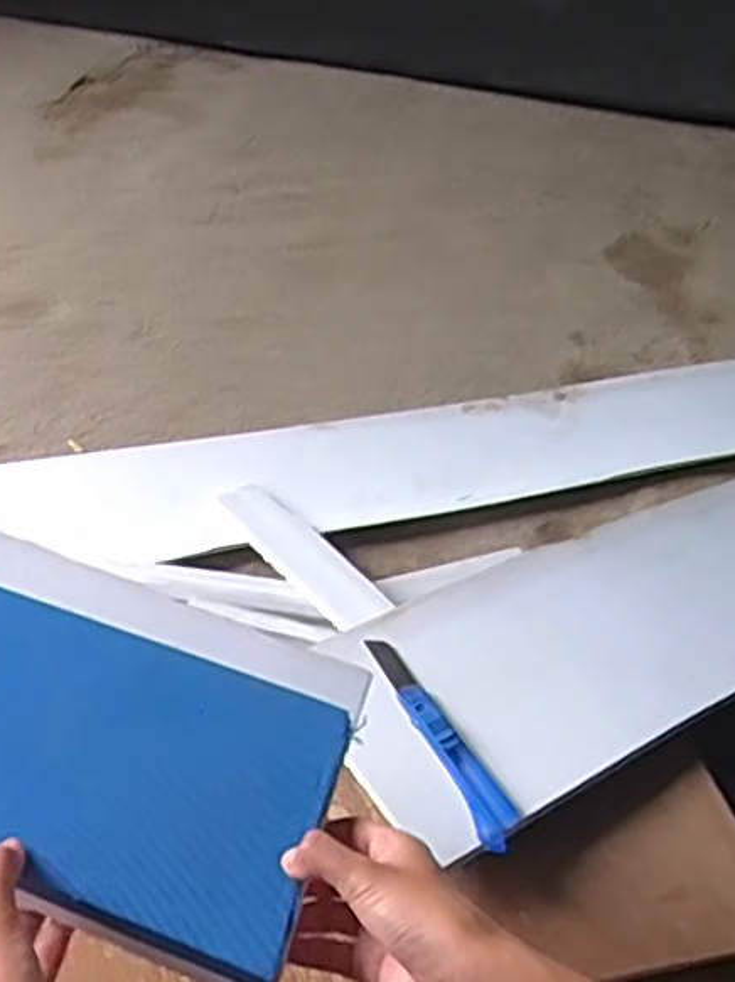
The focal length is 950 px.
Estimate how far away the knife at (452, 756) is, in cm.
69.1
